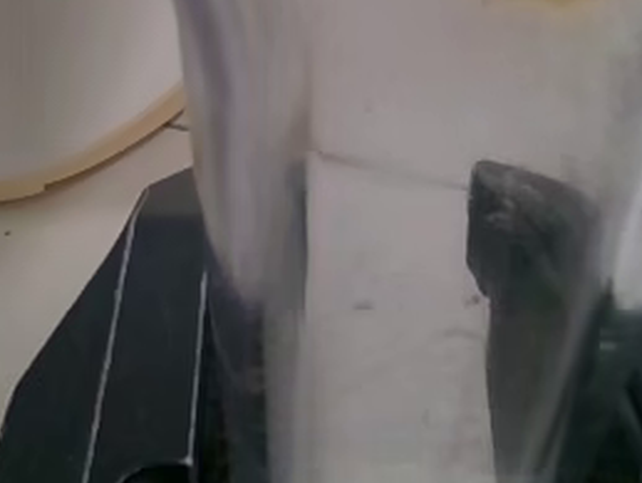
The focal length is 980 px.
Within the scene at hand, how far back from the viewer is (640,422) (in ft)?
0.227

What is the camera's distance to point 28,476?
2.35 inches

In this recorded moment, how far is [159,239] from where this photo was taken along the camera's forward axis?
7.5cm

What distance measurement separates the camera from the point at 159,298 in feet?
0.229

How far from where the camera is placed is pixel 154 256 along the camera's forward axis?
0.073 m

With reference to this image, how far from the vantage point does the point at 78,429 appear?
0.062 m

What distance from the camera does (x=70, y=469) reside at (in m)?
0.060
